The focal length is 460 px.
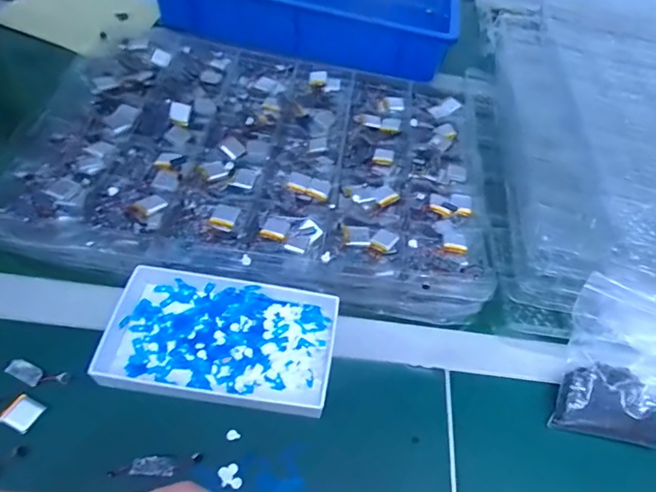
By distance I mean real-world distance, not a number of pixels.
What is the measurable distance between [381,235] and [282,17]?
0.408 metres

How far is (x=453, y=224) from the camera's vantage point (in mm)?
444

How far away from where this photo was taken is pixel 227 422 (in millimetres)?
353

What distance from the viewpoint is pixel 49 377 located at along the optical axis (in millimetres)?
367

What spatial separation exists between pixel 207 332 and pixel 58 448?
0.130 m

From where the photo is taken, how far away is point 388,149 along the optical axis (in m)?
0.513

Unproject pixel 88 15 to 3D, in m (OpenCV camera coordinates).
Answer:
(-0.419, -0.405, 0.852)

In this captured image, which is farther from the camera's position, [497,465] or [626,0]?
[626,0]

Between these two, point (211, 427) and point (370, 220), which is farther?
point (370, 220)

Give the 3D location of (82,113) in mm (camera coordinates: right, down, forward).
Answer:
(-249, -134, 490)

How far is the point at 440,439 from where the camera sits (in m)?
0.359

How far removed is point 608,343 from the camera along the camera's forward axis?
389 mm

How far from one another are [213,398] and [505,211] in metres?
0.349

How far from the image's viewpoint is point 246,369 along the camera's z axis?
0.380 meters

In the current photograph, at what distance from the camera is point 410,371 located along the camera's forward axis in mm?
395

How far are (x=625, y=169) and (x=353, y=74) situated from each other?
0.324 m

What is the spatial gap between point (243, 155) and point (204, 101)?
101mm

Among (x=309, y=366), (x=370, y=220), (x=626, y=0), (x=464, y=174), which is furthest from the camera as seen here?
(x=626, y=0)

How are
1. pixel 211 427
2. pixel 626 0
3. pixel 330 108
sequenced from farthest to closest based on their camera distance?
pixel 626 0, pixel 330 108, pixel 211 427

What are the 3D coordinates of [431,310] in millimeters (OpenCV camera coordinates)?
(96, 60, 420)

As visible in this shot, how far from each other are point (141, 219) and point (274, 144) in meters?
0.160

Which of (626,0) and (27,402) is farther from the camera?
(626,0)

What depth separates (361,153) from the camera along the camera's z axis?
50.3cm
